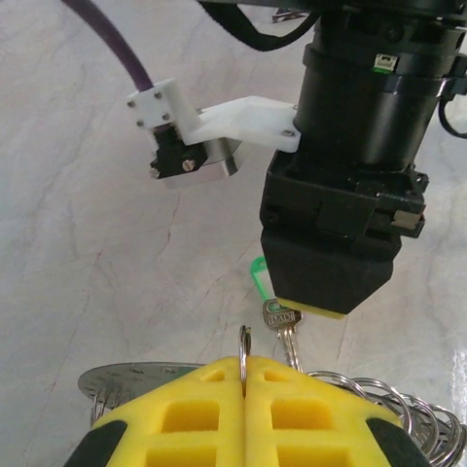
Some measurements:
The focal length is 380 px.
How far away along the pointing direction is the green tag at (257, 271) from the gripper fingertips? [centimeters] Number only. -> 16.4
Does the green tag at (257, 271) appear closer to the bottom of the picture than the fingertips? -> no
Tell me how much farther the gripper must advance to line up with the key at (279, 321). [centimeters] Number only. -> 12.8
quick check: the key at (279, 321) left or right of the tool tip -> right
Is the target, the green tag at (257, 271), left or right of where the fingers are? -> right
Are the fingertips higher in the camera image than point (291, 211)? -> no
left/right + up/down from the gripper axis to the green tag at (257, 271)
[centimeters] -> right: 1.1, down: 7.0
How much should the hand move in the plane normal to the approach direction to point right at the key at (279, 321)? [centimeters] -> right: 2.4, down: 8.5
